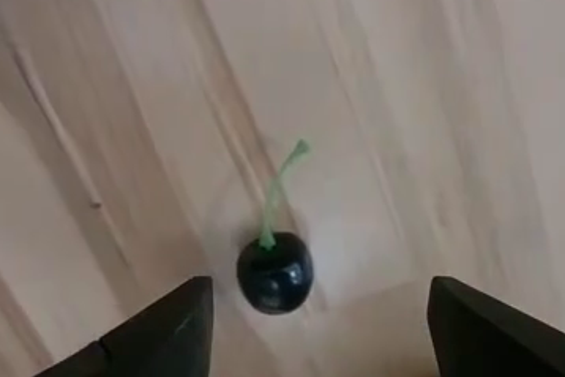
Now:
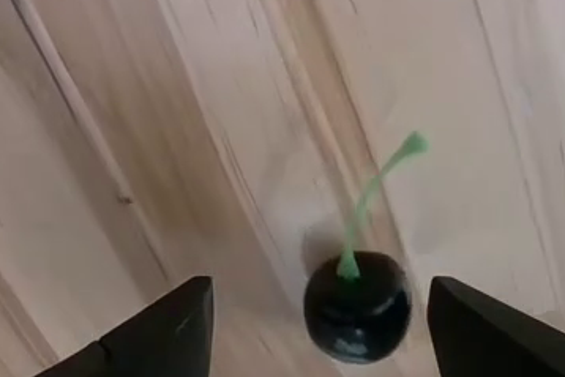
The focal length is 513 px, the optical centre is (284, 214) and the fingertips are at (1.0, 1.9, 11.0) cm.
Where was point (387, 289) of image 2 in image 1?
[295, 257]
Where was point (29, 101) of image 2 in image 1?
[25, 134]
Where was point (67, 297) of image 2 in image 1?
[49, 287]
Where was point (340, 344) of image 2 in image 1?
[262, 299]
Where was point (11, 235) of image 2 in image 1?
[7, 237]
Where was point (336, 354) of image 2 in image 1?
[260, 307]
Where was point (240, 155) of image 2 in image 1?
[179, 167]
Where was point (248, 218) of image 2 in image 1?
[186, 215]
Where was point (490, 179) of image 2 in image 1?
[354, 177]
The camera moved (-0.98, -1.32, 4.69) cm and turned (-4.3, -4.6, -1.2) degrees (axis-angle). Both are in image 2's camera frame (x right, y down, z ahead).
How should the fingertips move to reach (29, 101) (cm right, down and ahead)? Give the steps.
Same point in image 1: (25, 134)
Lens distortion: small
Corrected for the turn = (25, 134) rotated by (4.3, 4.6, 1.2) degrees = (74, 93)
Shift in x = 74 - 29 = 45 px
Pixels from centre = 74 - 284 = -210 px
Depth = (focal length * move right - pixels from centre * move ahead) / shift = (513 * (-0.98) - (-210) * 4.69) / 45 = (-502.74 - (-984.9)) / 45 = 482.16 / 45 = 10.7 cm
Right of the camera = (x - centre x) * depth / focal length = (29 - 284) * 10.7 / 513 = -5.3 cm
Down from the camera = (y - centre y) * depth / focal length = (101 - 214) * 10.7 / 513 = -2.4 cm
Offset = (right, down, depth) - fingertips = (-5.3, -2.4, 10.7) - (1.0, 1.9, 11.0) = (-6.3, -4.3, -0.3) cm
Would closing now pinch that exact spot? no
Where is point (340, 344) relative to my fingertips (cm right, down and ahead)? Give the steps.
Same point in image 1: (262, 299)
Lens distortion: small
Corrected for the turn = (262, 299) rotated by (4.3, 4.6, 1.2) degrees = (302, 260)
Shift in y = 260 - 344 = -84 px
Pixels from centre = 260 - 214 = 46 px
Depth = (focal length * move down - pixels from centre * move ahead) / shift = (513 * (-1.32) - 46 * 4.69) / (-84) = (-677.16 - 215.74) / (-84) = -892.9 / (-84) = 10.6 cm
Right of the camera = (x - centre x) * depth / focal length = (340 - 284) * 10.6 / 513 = 1.2 cm
Down from the camera = (y - centre y) * depth / focal length = (344 - 214) * 10.6 / 513 = 2.7 cm
Offset = (right, down, depth) - fingertips = (1.2, 2.7, 10.6) - (1.0, 1.9, 11.0) = (0.2, 0.8, -0.4) cm
Would closing now pinch that exact spot? yes
